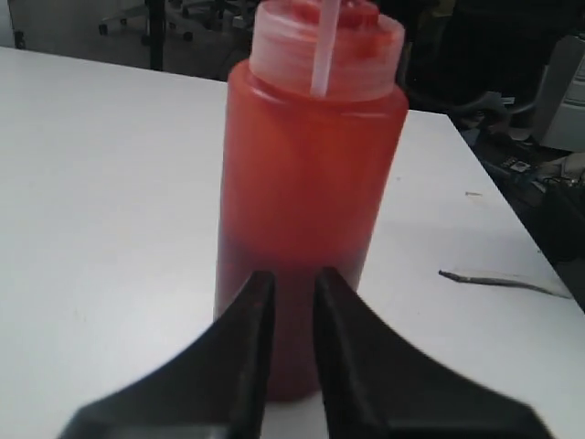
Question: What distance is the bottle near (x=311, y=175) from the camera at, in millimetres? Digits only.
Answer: 153

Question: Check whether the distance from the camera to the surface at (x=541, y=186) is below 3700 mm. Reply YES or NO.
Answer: YES

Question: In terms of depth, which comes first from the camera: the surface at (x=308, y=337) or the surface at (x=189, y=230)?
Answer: surface at (x=308, y=337)

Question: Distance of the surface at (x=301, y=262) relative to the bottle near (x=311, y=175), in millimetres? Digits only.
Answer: 39

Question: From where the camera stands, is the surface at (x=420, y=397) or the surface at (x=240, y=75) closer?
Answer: surface at (x=420, y=397)

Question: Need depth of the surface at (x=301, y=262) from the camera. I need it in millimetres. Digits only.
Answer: 173

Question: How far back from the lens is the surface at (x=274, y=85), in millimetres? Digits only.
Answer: 146

